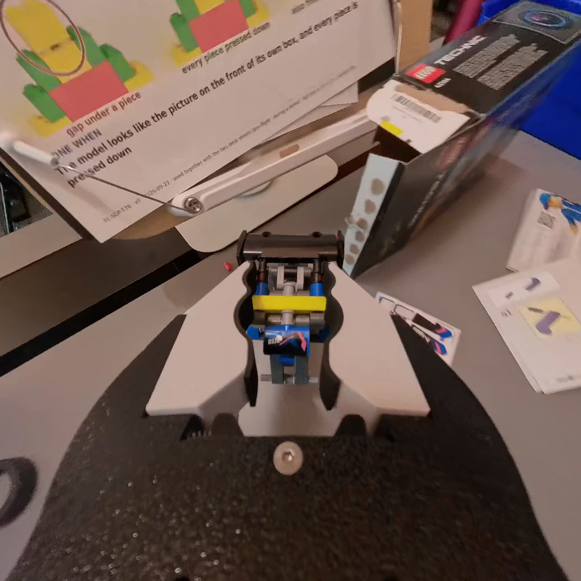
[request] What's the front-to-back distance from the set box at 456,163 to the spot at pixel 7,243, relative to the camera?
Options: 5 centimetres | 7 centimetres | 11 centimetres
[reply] 11 centimetres
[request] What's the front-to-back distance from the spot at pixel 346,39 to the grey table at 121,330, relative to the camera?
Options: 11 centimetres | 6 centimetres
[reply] 6 centimetres
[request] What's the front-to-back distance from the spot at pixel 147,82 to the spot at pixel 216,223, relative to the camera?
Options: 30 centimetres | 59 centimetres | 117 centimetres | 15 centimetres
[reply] 15 centimetres
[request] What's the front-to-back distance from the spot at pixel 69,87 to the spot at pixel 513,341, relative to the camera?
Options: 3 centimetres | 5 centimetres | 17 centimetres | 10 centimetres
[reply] 10 centimetres
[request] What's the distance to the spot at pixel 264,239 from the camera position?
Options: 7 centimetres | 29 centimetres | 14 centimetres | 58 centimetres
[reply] 14 centimetres
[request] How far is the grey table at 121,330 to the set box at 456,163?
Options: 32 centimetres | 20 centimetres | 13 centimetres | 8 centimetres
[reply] 32 centimetres
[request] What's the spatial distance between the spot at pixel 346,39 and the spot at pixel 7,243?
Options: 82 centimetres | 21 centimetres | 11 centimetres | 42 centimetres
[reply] 42 centimetres
